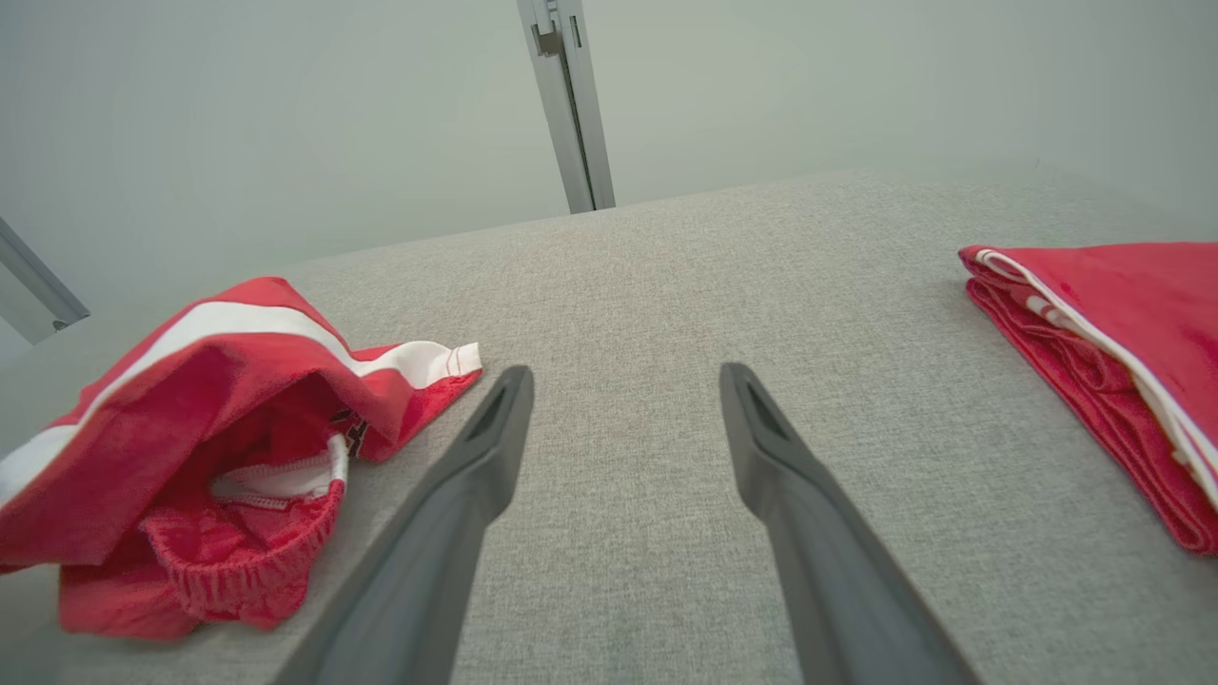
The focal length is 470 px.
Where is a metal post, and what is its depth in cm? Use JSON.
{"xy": [566, 106], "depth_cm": 64.8}
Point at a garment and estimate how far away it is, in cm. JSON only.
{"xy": [189, 427], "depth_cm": 16.0}
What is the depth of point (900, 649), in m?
0.053
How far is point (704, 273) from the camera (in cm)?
29.8
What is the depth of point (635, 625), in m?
0.154
